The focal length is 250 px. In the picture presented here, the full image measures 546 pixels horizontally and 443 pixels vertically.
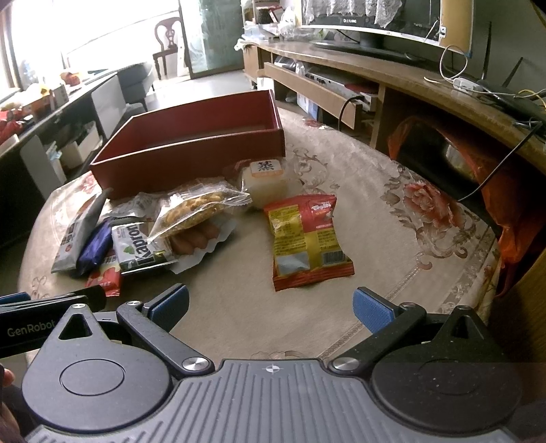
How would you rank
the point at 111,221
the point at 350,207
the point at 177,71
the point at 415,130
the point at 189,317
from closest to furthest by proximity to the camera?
the point at 189,317, the point at 111,221, the point at 350,207, the point at 415,130, the point at 177,71

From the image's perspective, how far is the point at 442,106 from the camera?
0.295 m

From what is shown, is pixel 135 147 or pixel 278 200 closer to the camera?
pixel 278 200

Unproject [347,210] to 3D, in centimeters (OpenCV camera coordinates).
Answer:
(8.7, -2.4, 28.8)

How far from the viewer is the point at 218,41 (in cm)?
217.7

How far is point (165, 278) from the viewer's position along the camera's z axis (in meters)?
0.240

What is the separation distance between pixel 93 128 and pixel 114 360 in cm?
124.3

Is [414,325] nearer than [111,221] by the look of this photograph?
Yes

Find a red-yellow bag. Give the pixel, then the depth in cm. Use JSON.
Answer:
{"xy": [307, 239], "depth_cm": 23.3}

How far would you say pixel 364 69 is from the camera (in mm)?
385

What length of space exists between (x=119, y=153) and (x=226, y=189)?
262mm

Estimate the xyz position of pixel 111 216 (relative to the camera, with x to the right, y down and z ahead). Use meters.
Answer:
(-0.202, -0.017, 0.274)

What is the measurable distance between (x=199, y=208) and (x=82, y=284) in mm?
180

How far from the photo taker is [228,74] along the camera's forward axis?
7.306 feet

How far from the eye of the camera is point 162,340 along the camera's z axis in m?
0.065

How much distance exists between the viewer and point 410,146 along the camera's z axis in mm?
438

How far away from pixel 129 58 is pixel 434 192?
3.948 m

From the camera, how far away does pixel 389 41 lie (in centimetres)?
63.4
